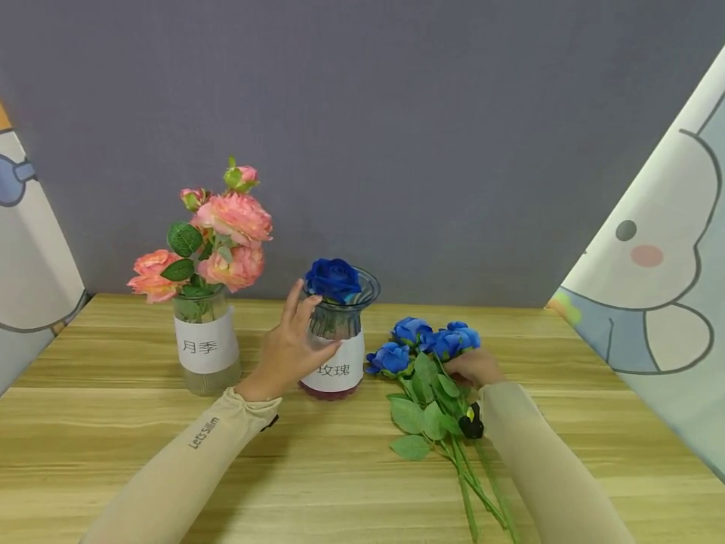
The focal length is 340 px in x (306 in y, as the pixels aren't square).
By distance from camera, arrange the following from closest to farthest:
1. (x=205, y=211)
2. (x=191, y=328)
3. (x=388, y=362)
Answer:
(x=205, y=211)
(x=191, y=328)
(x=388, y=362)

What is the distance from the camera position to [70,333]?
55.1 cm

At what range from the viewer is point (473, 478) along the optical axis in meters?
0.451

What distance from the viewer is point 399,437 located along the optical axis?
19.04 inches

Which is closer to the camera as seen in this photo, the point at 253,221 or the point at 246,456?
the point at 253,221

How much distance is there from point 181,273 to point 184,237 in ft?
0.147

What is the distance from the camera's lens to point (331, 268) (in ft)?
1.330

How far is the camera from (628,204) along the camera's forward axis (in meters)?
0.643

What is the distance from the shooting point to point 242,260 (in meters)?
0.366

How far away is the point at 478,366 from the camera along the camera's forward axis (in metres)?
0.497

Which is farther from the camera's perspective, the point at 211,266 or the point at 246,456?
the point at 246,456

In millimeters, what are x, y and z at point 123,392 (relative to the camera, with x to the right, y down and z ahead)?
(-351, 196, 476)

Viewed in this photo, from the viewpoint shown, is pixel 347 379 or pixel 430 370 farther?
pixel 430 370

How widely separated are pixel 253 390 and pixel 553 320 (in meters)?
0.677

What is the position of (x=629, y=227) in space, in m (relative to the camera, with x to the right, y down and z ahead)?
(0.483, -0.089, 0.653)

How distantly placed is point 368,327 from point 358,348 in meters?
0.184

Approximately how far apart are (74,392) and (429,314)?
64.7 cm

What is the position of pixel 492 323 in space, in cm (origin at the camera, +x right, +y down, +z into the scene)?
(27.7, 12.3, 75.4)

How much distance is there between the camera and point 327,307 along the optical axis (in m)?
0.403

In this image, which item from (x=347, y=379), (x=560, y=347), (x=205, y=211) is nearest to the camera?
(x=205, y=211)

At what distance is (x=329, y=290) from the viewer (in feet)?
1.291

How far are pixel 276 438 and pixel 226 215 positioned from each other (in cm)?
34.1

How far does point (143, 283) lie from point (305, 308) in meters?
0.184
